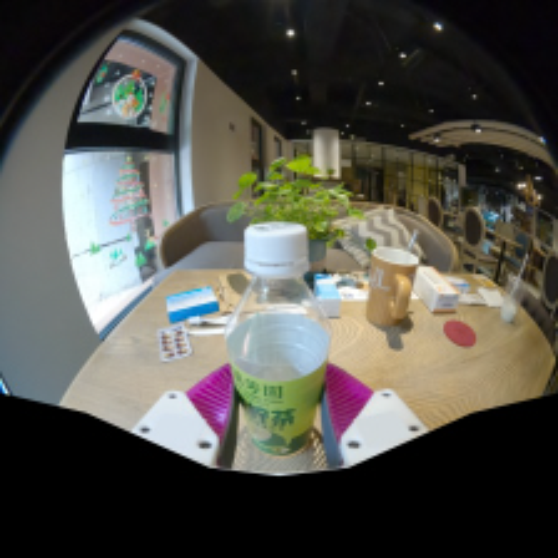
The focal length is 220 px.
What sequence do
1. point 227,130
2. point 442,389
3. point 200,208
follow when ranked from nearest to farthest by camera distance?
point 442,389, point 200,208, point 227,130

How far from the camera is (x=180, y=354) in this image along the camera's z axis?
12.01 inches

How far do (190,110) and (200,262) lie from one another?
1339 mm

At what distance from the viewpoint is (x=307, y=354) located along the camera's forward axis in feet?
0.31

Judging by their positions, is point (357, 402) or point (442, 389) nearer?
point (357, 402)

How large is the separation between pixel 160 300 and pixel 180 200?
57.99 inches

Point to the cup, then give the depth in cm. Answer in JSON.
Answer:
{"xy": [392, 287], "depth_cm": 32.6}

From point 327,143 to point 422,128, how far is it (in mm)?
2588

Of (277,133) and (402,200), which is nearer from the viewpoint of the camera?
(277,133)

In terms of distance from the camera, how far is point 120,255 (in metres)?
1.00

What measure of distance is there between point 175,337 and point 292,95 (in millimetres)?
4736

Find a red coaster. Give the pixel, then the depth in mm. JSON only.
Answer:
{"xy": [459, 332], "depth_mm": 314}

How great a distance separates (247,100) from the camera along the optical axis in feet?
8.54

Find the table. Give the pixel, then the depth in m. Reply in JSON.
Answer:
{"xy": [150, 374], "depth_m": 0.258}

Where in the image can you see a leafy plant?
(305,193)

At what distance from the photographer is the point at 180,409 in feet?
0.26

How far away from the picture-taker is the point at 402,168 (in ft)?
16.41

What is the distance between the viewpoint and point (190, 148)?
1442 millimetres

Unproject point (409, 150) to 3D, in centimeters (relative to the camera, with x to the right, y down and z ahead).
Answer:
(369.9, -363.3, 455.8)

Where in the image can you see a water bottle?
(280, 349)

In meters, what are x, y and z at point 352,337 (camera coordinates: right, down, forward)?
(0.122, 0.101, 0.345)

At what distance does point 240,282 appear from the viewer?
465mm
